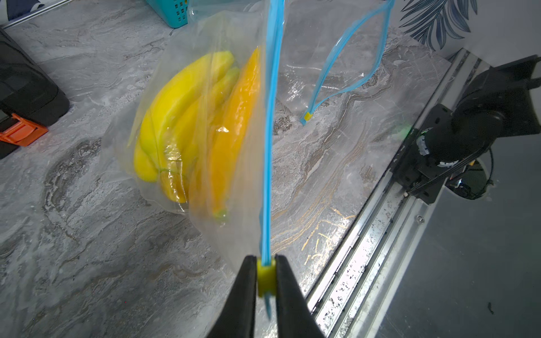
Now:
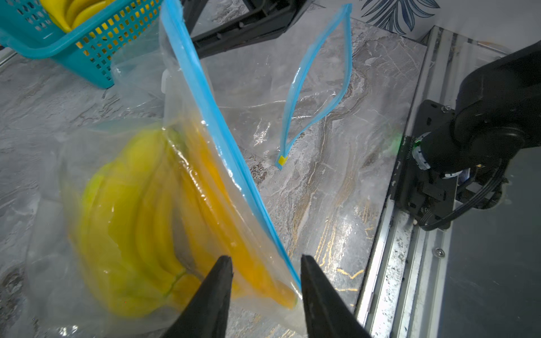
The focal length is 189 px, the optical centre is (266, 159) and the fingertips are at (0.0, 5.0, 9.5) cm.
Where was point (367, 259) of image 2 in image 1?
[360, 209]
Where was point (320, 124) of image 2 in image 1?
[344, 100]
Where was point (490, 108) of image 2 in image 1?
[485, 95]
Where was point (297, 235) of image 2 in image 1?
[307, 177]
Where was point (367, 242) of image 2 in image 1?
[362, 196]
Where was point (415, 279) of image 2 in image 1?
[395, 233]
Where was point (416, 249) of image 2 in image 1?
[402, 213]
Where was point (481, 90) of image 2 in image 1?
[483, 83]
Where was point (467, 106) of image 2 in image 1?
[468, 94]
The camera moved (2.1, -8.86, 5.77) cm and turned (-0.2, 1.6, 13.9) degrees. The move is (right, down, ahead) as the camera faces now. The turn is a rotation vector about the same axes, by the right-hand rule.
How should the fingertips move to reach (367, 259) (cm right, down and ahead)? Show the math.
In image 1: (360, 209)
Lens distortion: small
Corrected for the turn = (360, 209) rotated by (0.2, -1.6, -13.9) degrees = (362, 185)
Disparity in y = 185 - 259 = -74 px
Pixels from centre = 185 - 159 = 26 px
Depth = (focal length · move down - pixels from centre · move ahead) / disparity = (189 · (-8.86) - 26 · 5.77) / (-74) = (-1674.54 - 150.02) / (-74) = -1824.56 / (-74) = 24.7 cm
Right of the camera ≈ 13.3 cm
Down from the camera ≈ 12.1 cm
Offset = (right, down, depth) - fingertips = (13.3, 12.1, 24.7) - (0.0, 5.0, 9.5) = (13.3, 7.1, 15.2) cm
Is that point where the fingertips would close? no
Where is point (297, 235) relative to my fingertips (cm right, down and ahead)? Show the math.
In image 1: (307, 177)
Lens distortion: small
Corrected for the turn = (307, 177) rotated by (0.2, -1.6, -13.9) degrees = (305, 167)
Disparity in y = 167 - 235 = -68 px
Pixels from centre = 167 - 159 = 8 px
Depth = (focal length · move down - pixels from centre · move ahead) / disparity = (189 · (-8.86) - 8 · 5.77) / (-68) = (-1674.54 - 46.16) / (-68) = -1720.7 / (-68) = 25.3 cm
Right of the camera ≈ 4.2 cm
Down from the camera ≈ 9.5 cm
Offset = (right, down, depth) - fingertips = (4.2, 9.5, 25.3) - (0.0, 5.0, 9.5) = (4.2, 4.5, 15.8) cm
Is that point where the fingertips would close? no
